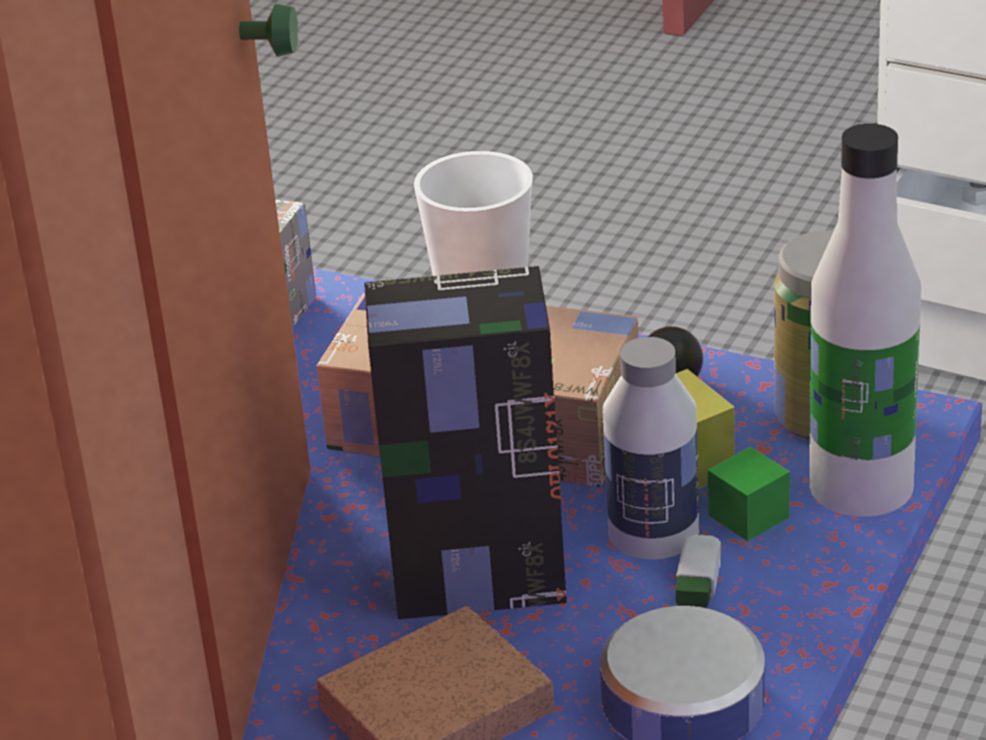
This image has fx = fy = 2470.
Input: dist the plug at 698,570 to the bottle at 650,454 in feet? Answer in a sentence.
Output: The actual distance between the plug at 698,570 and the bottle at 650,454 is close to 0.2 feet.
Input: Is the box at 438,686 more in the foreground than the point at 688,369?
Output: yes
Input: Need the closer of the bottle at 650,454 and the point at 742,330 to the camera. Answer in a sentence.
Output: Depth-wise, of the bottle at 650,454 and the point at 742,330, the nearer is the bottle at 650,454.
